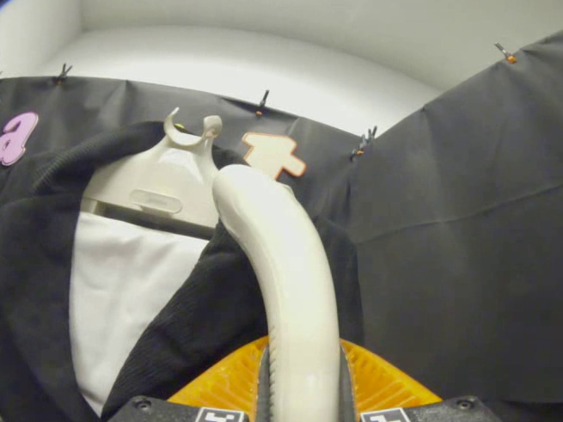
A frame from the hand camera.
range point [531, 217] to point [492, 137] (inches): 8
spatial distance point [423, 316] to point [425, 198] (inches): 11
nearer of point [492, 137] and point [434, 213]: point [492, 137]
d(point [101, 237], point [434, 213]) (inches): 21
point [425, 198] vs point [101, 237] nearer: point [101, 237]
farther-by point [451, 143] vs point [423, 316] (inches): 3
viewer distance to point [531, 217] (inches): 11
